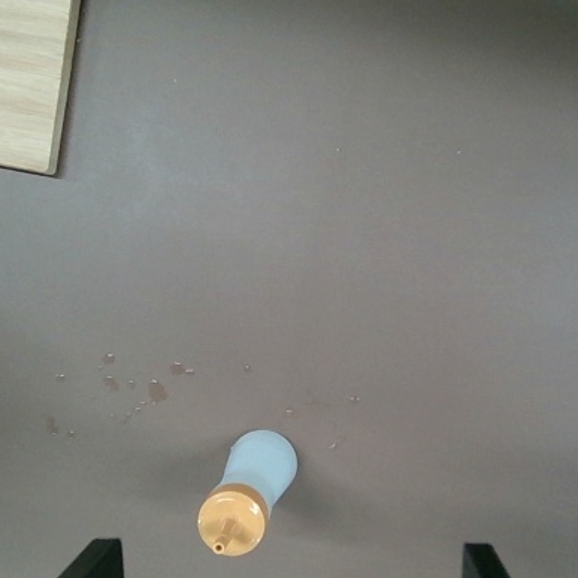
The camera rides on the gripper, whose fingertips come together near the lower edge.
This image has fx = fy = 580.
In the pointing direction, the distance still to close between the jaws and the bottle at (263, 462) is 36.5 centimeters.
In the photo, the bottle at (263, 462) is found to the left of the gripper.
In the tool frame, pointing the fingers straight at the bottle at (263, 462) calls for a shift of 5.2 centimeters to the left and 9.2 centimeters down.
